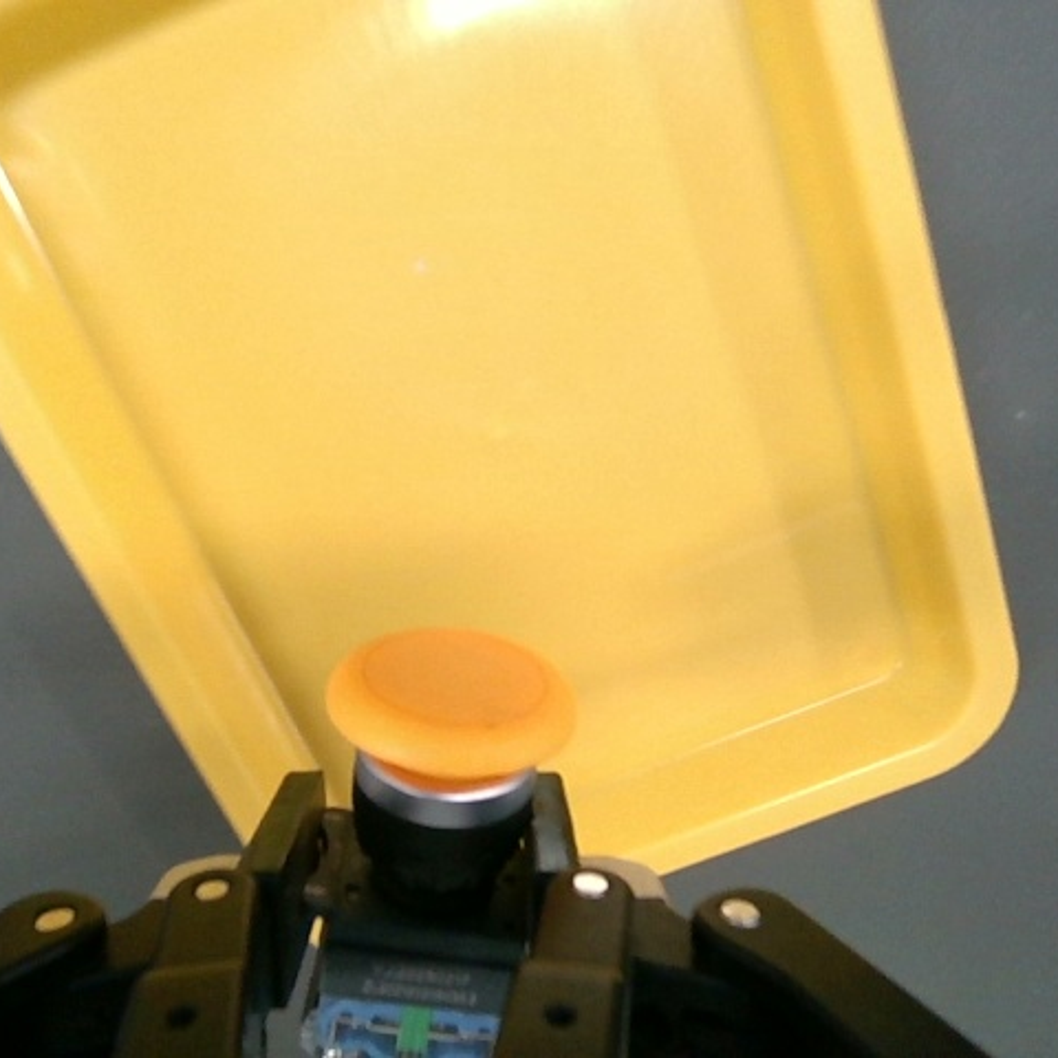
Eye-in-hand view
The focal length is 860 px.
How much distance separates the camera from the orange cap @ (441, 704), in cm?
approx. 13.4 cm
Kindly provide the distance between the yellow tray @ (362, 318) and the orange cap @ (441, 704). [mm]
approx. 163 mm
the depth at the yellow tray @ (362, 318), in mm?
approx. 265 mm
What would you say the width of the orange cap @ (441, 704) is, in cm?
approx. 3.9 cm
